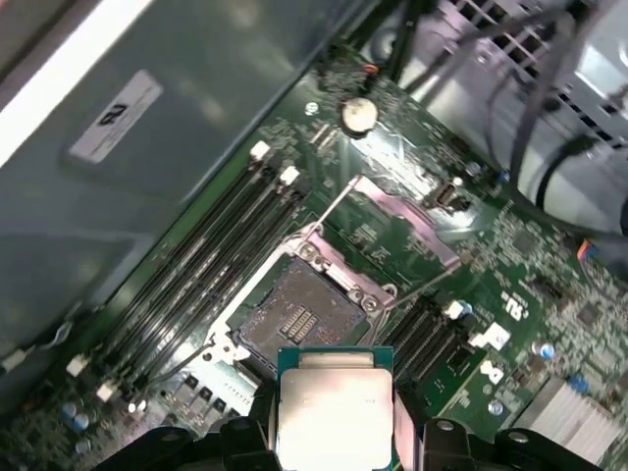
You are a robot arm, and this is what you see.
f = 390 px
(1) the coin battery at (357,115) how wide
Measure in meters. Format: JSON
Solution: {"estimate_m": 0.021}
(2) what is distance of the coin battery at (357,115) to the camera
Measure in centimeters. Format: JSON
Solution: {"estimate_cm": 22.0}
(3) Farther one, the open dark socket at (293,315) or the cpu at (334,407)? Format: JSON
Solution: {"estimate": "open dark socket"}
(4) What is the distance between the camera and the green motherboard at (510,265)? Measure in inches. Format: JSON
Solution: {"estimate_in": 9.0}
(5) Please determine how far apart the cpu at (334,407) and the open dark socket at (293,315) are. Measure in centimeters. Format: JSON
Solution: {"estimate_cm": 8.0}
